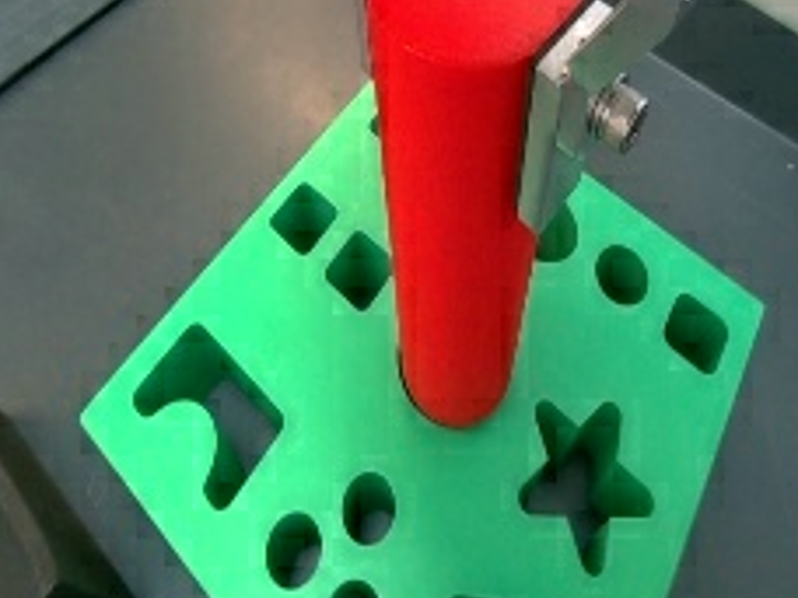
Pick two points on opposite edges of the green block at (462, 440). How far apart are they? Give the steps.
True size ≈ 24.3 cm
Endpoints: (161, 318), (686, 531)
Size in the image = √((686 − 161)² + (531 − 318)²) = 567 px
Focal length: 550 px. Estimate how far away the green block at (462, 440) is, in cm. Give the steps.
Depth = focal length × true size / size in the image = 550 × 24.3 / 567 = 23.6 cm
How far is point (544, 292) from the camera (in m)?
0.27
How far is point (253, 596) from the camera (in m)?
0.21
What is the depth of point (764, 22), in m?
0.35
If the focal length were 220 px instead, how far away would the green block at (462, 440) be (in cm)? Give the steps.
Depth = focal length × true size / size in the image = 220 × 24.3 / 567 = 9.4 cm
